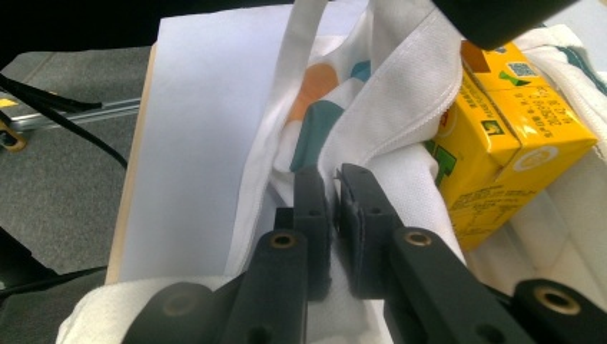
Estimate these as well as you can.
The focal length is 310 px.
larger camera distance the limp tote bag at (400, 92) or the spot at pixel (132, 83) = the spot at pixel (132, 83)
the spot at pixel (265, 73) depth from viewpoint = 296 millimeters
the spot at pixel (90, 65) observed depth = 1390 millimeters
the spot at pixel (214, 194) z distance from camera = 225 millimeters
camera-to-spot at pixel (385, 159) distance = 106 millimeters
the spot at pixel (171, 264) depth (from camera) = 198 millimeters
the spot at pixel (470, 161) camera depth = 112 millimeters
